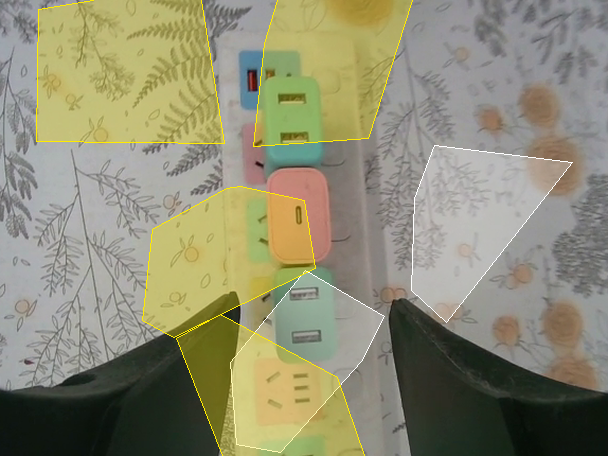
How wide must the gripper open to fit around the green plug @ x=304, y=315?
1.0 inches
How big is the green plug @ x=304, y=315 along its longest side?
1.5 inches
